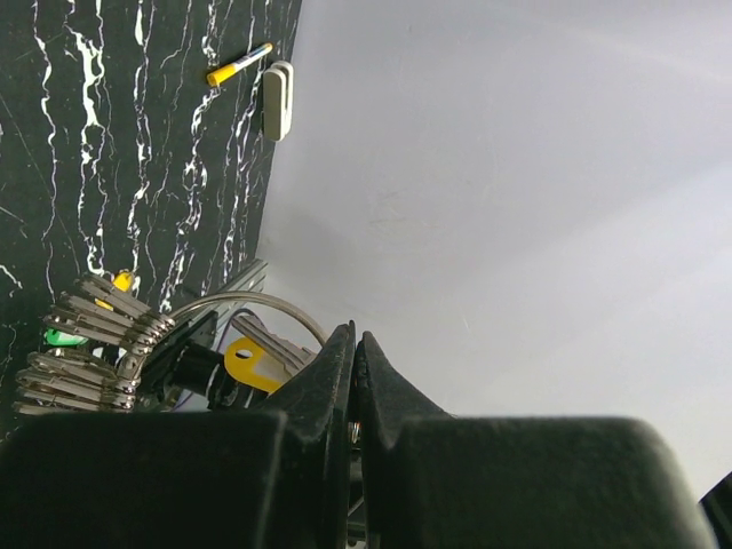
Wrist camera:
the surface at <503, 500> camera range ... 2.9 centimetres
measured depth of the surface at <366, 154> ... 72.1 centimetres
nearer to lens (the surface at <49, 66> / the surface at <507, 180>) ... The surface at <49, 66>
